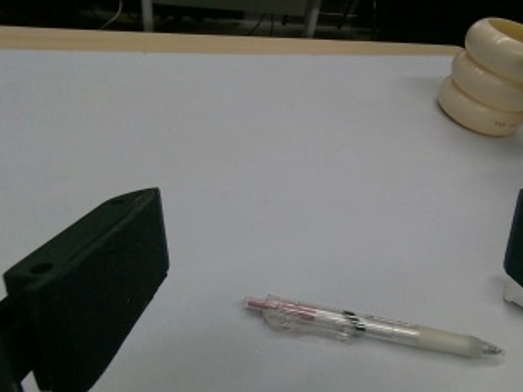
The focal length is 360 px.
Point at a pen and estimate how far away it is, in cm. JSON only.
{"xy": [290, 315], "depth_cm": 19.1}
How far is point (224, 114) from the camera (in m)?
0.32
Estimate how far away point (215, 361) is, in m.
0.17
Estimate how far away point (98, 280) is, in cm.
6.4
